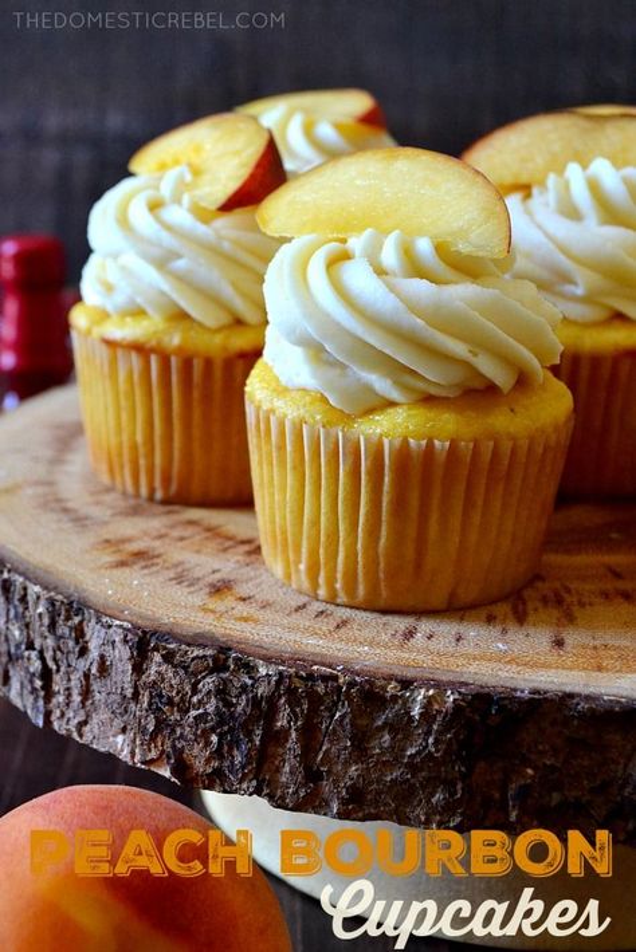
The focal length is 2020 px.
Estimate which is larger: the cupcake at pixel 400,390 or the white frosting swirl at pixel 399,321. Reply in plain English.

Looks like the cupcake.

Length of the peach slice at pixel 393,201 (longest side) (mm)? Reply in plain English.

Somewhere around 50 millimetres.

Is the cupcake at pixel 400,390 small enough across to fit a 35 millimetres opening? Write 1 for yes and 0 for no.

0

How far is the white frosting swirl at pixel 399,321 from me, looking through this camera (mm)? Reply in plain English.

412 millimetres from the camera.

